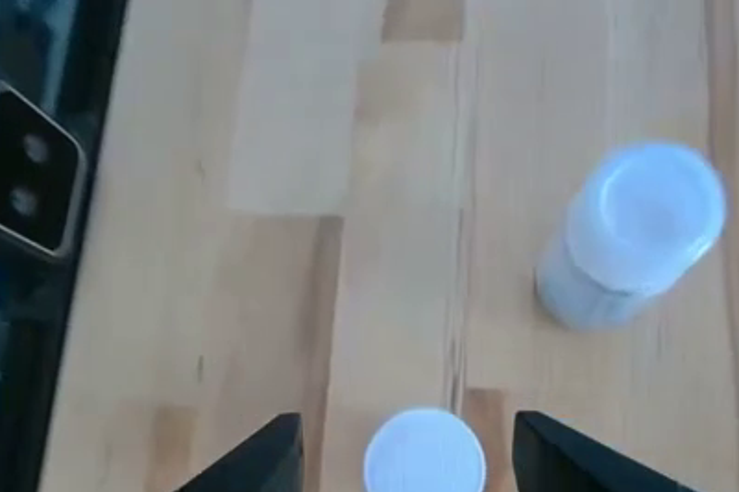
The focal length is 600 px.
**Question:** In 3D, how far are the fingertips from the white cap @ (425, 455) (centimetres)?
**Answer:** 2.4 cm

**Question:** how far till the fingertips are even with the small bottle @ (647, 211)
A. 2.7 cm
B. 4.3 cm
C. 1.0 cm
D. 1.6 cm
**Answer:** B.

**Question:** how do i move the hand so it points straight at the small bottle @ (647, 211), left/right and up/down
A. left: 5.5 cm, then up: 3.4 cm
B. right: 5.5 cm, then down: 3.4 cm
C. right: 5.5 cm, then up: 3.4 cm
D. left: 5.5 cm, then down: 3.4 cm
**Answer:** C.

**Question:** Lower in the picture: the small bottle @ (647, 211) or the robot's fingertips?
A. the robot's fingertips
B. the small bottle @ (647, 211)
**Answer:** A.

